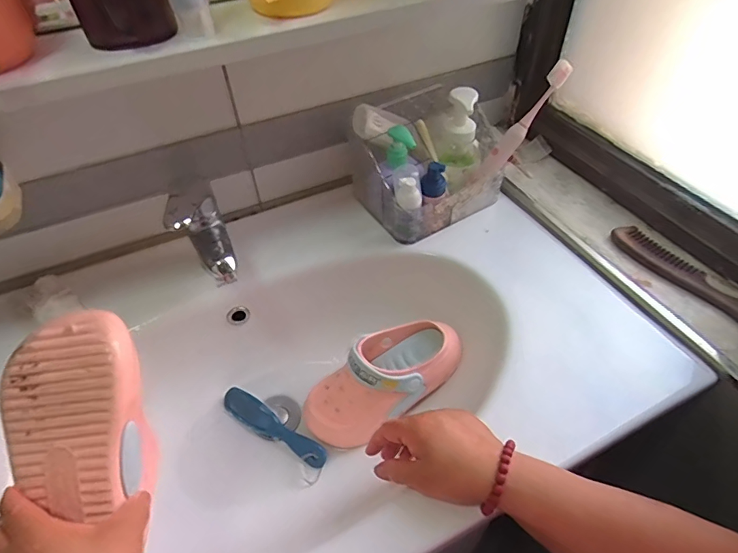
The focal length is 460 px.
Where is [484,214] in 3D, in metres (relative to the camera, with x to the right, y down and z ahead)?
(0.169, -0.091, 0.667)

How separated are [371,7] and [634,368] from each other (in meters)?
0.468

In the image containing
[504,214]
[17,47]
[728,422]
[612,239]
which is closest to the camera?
[17,47]

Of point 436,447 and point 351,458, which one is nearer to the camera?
point 436,447

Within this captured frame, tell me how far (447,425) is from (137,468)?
0.842 ft

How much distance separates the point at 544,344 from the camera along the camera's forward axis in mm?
548

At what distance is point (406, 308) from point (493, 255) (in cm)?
13.6

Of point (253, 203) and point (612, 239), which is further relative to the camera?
point (253, 203)

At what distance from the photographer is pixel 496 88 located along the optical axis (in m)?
0.750

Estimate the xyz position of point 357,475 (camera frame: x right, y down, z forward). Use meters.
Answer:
(-0.012, 0.217, 0.497)

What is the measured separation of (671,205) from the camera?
1.884 ft

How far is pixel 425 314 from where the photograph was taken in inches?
24.49

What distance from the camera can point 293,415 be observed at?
627 millimetres

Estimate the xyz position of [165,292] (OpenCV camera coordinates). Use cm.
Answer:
(-28.7, 2.3, 64.7)

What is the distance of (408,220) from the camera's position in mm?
597

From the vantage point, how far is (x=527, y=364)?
0.555 meters

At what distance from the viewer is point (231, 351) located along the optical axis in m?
0.651

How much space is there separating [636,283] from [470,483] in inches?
13.10

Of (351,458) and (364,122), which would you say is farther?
(364,122)

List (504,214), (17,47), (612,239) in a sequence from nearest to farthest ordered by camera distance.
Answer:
(17,47) → (612,239) → (504,214)

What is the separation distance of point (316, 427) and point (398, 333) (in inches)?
6.16

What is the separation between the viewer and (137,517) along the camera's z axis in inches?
13.26

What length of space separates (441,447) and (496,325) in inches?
9.07
